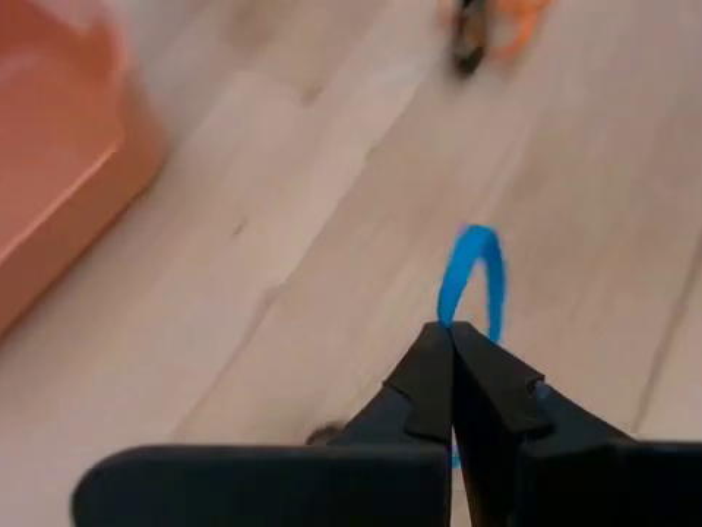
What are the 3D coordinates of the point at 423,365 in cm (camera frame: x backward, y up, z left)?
(-8.1, -1.8, -1.3)

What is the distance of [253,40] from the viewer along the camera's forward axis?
294 millimetres

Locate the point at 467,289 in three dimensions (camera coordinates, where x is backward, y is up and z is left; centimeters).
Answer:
(-24.7, -1.4, -6.2)

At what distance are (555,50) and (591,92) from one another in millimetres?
37

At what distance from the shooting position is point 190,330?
0.244m

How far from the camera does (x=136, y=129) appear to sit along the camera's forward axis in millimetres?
224

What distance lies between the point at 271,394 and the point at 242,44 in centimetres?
20.6

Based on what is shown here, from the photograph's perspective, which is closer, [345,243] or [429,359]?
[429,359]

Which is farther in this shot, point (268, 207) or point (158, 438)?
point (268, 207)

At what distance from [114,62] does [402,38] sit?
0.550ft

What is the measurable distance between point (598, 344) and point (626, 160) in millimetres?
115

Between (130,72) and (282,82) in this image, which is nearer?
(130,72)

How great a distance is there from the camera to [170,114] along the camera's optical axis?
280 millimetres

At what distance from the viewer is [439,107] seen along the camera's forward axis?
0.279m

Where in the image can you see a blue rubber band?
(473, 278)

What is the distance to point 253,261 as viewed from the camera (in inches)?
9.97

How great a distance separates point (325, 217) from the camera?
0.260 metres

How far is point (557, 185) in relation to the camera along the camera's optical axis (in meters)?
0.263
